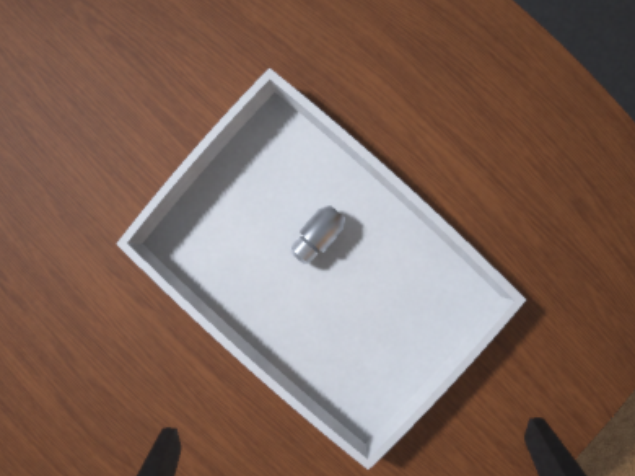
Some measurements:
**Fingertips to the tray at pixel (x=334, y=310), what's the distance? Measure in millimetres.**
202

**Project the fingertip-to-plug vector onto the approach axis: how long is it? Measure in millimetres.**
192

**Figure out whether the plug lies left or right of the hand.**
left

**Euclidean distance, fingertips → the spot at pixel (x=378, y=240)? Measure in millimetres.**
212

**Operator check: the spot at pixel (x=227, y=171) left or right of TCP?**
left

